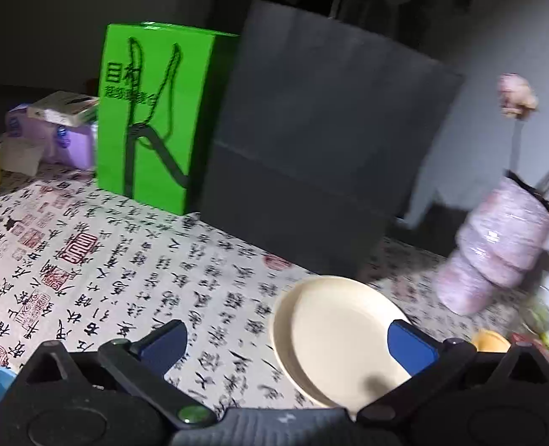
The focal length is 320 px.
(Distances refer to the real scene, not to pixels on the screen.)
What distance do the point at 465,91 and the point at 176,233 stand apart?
5.509ft

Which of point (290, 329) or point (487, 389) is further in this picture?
point (290, 329)

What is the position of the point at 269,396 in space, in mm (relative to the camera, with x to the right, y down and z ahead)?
(-6, 184, 298)

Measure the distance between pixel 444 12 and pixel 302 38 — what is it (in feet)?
8.19

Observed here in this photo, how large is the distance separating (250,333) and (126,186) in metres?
0.32

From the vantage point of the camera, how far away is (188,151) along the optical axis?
17.00 inches

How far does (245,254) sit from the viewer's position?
0.46m

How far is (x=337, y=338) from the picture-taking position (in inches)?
15.05

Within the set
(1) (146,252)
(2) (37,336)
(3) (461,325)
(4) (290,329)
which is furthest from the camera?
(3) (461,325)

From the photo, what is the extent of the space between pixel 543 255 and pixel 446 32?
1961mm

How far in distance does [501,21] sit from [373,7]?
1590mm

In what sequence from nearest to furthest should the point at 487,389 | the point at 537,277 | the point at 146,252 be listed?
the point at 487,389
the point at 146,252
the point at 537,277

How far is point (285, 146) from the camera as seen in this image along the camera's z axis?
0.39 m

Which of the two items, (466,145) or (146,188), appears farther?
(466,145)

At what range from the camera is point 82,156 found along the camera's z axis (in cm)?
49.2

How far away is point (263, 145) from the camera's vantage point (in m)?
0.40

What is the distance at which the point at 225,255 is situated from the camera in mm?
449

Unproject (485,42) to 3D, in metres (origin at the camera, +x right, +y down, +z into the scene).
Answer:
(1.103, -0.998, 1.198)

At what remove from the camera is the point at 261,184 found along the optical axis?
16.75 inches

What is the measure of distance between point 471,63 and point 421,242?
108.3 cm

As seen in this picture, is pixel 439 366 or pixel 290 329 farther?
pixel 290 329

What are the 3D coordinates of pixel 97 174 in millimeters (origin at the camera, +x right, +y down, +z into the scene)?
(-308, -88, 482)

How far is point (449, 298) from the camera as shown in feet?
1.58
